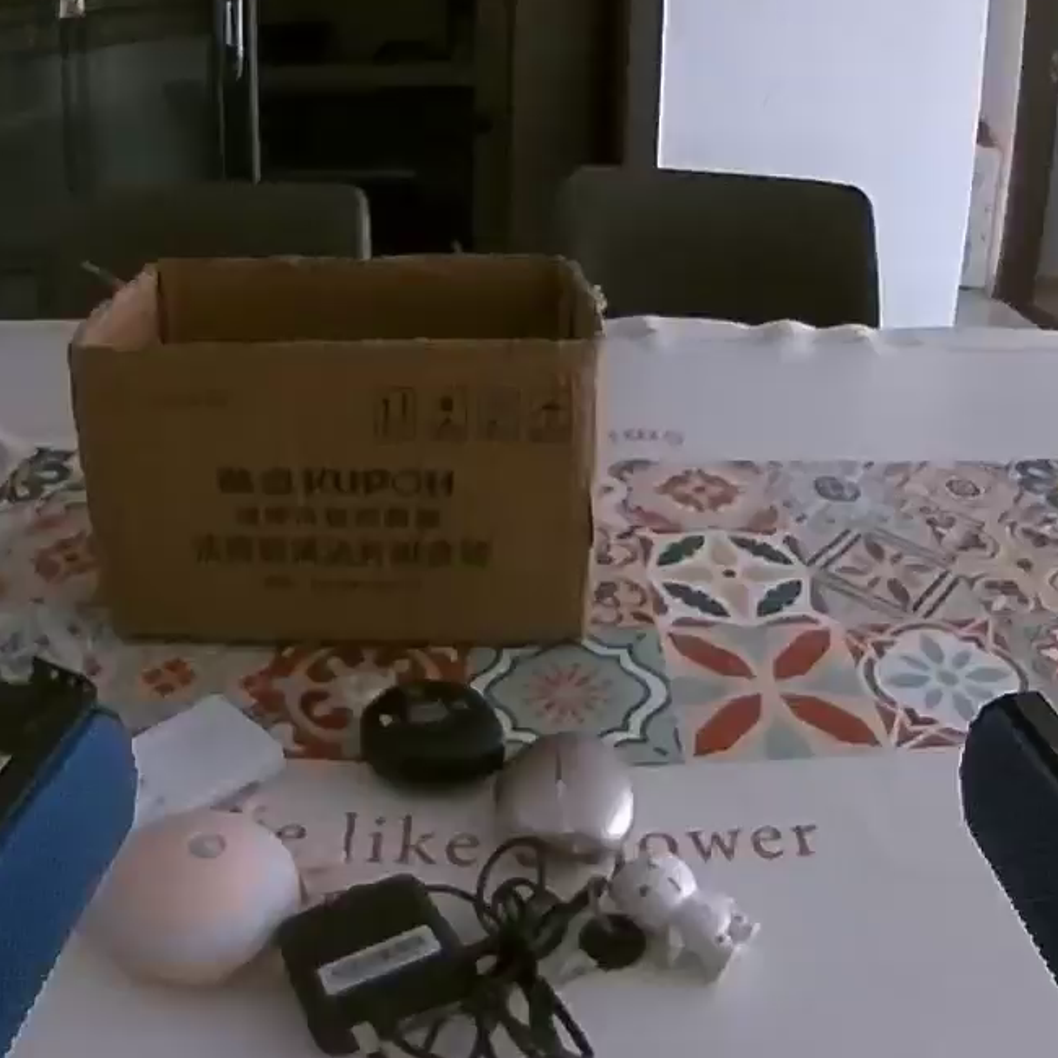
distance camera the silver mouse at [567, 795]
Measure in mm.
The camera is 342 millimeters from the silver mouse at [567, 795].
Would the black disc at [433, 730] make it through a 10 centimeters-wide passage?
Yes.
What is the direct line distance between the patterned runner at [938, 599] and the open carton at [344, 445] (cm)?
About 32.3 centimeters apart.
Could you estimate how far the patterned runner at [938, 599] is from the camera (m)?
The patterned runner at [938, 599] sits about 0.508 meters away.
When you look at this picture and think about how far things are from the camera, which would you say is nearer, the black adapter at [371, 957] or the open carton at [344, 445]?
the black adapter
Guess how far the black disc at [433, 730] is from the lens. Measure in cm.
37.7 centimeters or so.
